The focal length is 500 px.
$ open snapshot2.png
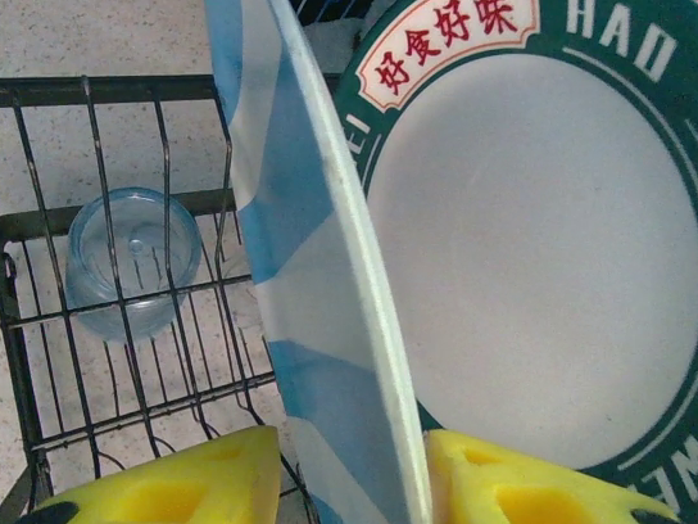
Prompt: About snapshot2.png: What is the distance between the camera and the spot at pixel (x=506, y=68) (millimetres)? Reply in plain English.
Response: Relative to the camera, the spot at pixel (x=506, y=68) sits at a depth of 164mm.

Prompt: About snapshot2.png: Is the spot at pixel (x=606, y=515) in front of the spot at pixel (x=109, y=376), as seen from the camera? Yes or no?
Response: Yes.

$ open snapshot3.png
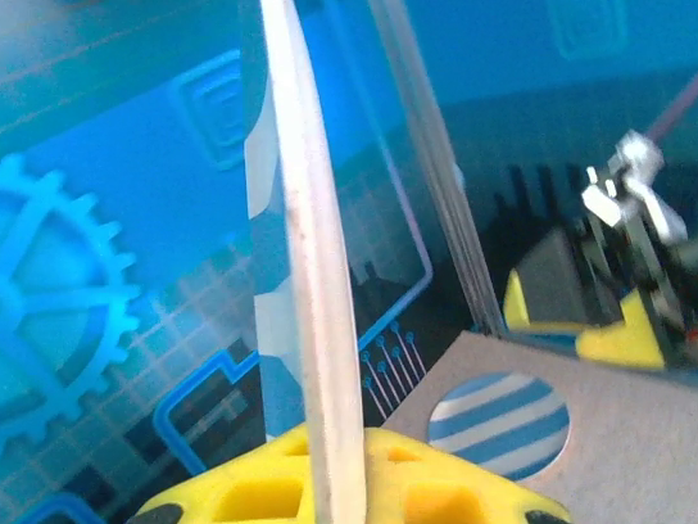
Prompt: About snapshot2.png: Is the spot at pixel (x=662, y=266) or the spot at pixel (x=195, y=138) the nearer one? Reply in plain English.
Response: In the comparison between the spot at pixel (x=662, y=266) and the spot at pixel (x=195, y=138), the closer to the camera is the spot at pixel (x=662, y=266).

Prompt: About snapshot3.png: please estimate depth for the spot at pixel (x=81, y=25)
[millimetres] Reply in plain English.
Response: The depth of the spot at pixel (x=81, y=25) is 481mm.

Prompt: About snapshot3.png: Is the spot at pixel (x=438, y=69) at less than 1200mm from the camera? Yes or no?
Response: Yes.

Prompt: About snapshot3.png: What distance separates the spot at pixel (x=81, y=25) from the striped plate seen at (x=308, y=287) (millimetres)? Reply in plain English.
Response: The direct distance between the spot at pixel (x=81, y=25) and the striped plate seen at (x=308, y=287) works out to 545mm.

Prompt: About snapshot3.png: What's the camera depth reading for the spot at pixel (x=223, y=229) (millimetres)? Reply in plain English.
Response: In camera coordinates, the spot at pixel (x=223, y=229) has a depth of 601mm.

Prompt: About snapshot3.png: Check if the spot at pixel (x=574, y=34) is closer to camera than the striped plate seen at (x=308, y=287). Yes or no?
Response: No.

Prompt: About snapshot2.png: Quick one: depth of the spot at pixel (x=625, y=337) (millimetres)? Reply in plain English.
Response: In camera coordinates, the spot at pixel (x=625, y=337) has a depth of 143mm.

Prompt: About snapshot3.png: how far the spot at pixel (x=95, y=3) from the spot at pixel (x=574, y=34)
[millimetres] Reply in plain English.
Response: Going straight from the spot at pixel (x=95, y=3) to the spot at pixel (x=574, y=34) covers 509mm.

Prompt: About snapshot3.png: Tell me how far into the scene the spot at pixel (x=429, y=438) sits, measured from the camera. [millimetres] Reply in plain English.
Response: The camera depth at the spot at pixel (x=429, y=438) is 745mm.

